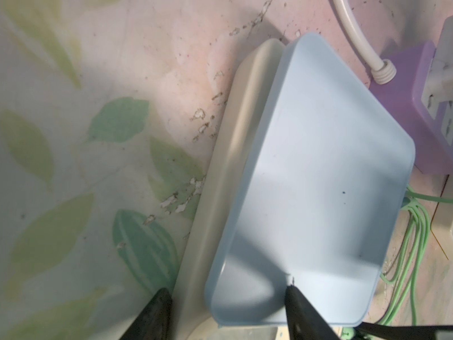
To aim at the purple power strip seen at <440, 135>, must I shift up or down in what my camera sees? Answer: Up.
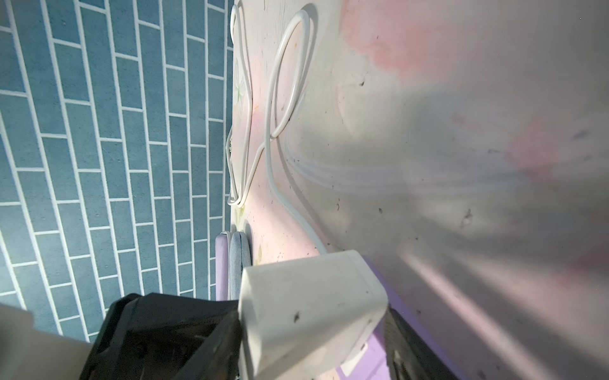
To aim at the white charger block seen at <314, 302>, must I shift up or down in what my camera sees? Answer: Up.
